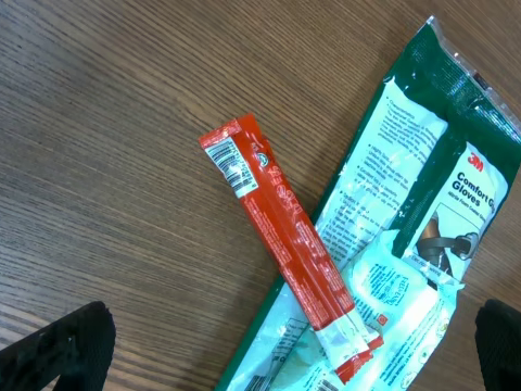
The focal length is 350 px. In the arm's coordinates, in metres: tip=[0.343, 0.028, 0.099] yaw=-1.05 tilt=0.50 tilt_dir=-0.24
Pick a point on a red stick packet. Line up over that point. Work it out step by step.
Red stick packet: at (286, 235)
Where the gripper would land: (225, 236)
Error right in the image: about 0.029 m
Error up in the image: about 0.004 m
Image right, in the arm's axes = (cos(yaw), sin(yaw)) = (cos(-1.05), sin(-1.05)) = (0.498, -0.867)
Image up, in the arm's axes = (-sin(yaw), cos(yaw)) = (0.867, 0.498)
Move = error right * image right + error up * image up = 0.029 * (0.498, -0.867) + 0.004 * (0.867, 0.498) = (0.018, -0.023) m
New position = tip + move = (0.343, 0.028) + (0.018, -0.023) = (0.361, 0.005) m
Length of the move = sqrt(0.018^2 + (-0.023)^2) = 0.029 m
Lined up before the move (within 0.02 m)? 0.029 >= 0.02, so no
